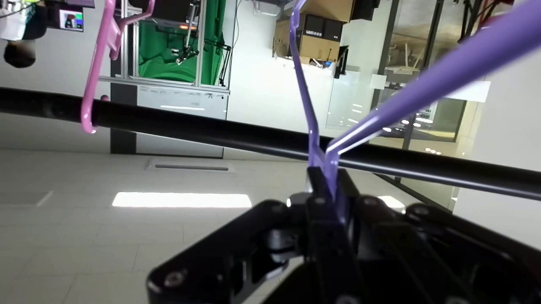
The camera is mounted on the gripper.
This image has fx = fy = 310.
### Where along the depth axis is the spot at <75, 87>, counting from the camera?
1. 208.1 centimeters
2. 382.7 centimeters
2

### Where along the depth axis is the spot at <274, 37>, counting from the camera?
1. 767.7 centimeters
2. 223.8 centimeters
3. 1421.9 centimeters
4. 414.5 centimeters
4

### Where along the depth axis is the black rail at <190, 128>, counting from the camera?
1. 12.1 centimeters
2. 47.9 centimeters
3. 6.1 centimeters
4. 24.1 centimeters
4

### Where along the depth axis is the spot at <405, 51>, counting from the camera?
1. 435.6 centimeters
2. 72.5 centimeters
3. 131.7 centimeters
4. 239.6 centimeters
1

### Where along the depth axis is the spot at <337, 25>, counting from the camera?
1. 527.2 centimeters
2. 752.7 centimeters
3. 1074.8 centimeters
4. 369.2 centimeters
4

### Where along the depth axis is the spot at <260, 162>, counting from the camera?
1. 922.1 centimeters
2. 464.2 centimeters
2

